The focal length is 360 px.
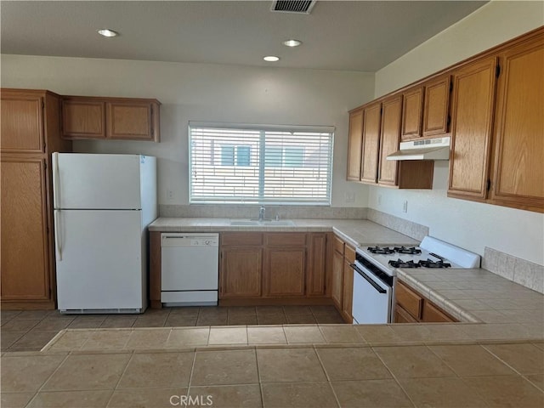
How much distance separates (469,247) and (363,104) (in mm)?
2096

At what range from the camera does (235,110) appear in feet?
14.1

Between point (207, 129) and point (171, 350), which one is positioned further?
point (207, 129)

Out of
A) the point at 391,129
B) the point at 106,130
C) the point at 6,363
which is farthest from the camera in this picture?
the point at 106,130

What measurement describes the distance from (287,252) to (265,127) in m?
1.53

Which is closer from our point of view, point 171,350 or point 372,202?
point 171,350

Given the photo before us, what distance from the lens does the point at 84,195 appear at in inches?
139

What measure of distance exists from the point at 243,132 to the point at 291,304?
6.92 ft

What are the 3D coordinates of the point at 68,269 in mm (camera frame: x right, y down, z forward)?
(-2045, 653, 3635)

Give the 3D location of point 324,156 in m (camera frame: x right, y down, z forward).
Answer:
(0.66, -0.59, 4.55)

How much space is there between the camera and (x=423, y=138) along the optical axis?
105 inches

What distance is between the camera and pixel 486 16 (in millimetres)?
2471

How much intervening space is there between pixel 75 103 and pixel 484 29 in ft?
12.4

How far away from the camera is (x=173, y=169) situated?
4.32 m

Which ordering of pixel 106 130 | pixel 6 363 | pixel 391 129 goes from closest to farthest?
pixel 6 363, pixel 391 129, pixel 106 130

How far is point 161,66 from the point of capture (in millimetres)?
4141

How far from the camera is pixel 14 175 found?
3.59 meters

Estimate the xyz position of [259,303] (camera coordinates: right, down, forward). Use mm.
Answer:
(-138, 1119, 4055)

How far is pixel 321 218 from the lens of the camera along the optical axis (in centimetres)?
456

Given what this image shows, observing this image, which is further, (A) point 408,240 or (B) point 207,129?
(B) point 207,129

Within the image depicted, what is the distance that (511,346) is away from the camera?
1315 mm

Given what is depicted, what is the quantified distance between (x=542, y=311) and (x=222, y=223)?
2960mm

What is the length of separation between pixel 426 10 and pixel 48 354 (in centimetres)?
296
